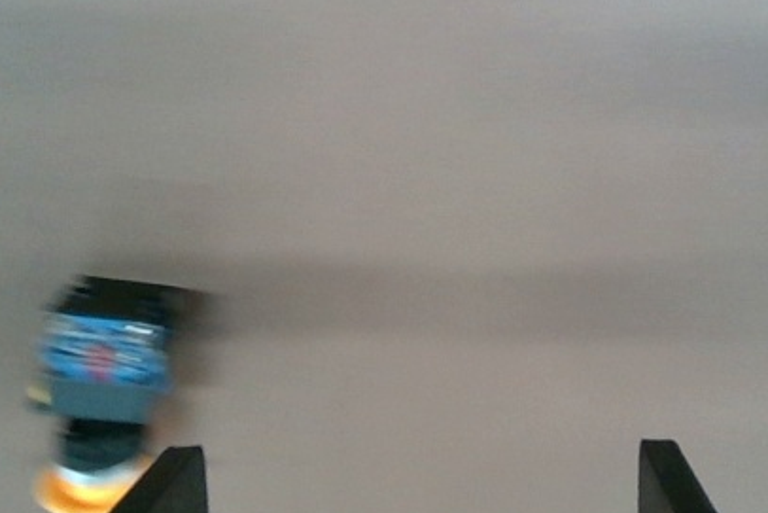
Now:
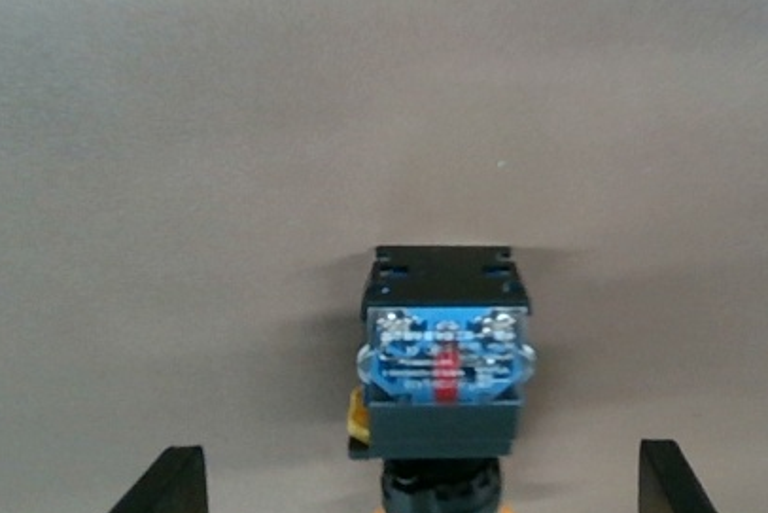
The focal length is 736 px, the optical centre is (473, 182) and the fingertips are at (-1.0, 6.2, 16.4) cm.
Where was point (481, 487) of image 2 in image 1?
[122, 442]
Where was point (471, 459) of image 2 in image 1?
[116, 422]
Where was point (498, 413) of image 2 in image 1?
[134, 393]
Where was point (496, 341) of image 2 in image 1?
[140, 346]
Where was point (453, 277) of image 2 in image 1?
[120, 301]
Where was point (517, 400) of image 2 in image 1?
[149, 385]
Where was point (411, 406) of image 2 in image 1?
[75, 381]
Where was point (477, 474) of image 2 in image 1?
[121, 434]
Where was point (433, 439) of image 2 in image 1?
[90, 406]
